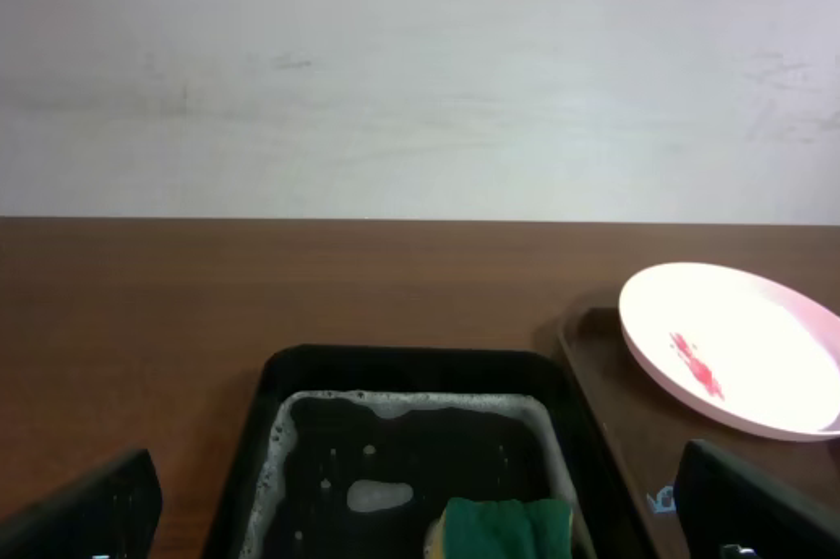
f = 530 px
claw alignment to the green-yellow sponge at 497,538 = Right 3.5 centimeters, then down 13.5 centimeters
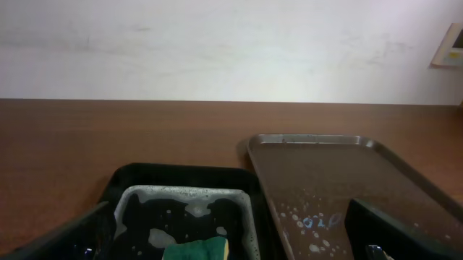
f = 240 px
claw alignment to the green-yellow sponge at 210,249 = Left 2.2 centimeters, then down 13.7 centimeters
